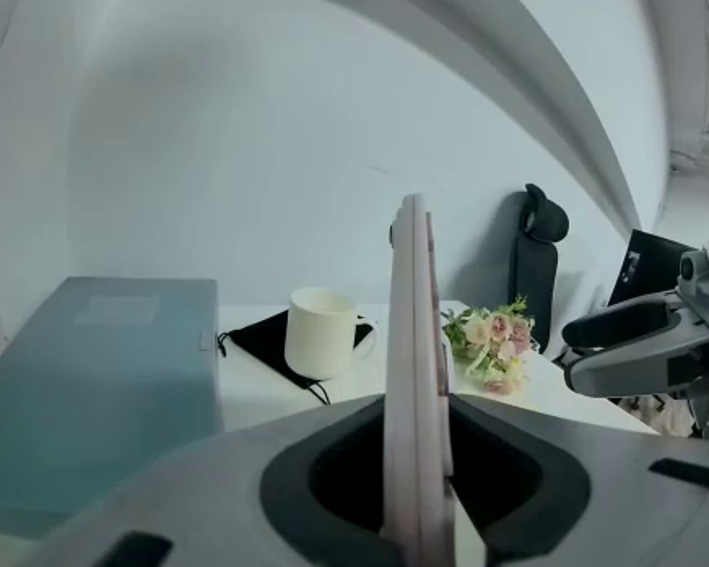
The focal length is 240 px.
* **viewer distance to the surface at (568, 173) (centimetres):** 73.2
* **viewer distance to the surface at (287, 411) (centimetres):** 25.7
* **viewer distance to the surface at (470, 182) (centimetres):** 57.6
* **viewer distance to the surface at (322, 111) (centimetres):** 39.9
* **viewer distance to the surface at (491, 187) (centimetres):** 60.9
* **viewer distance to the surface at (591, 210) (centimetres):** 94.1
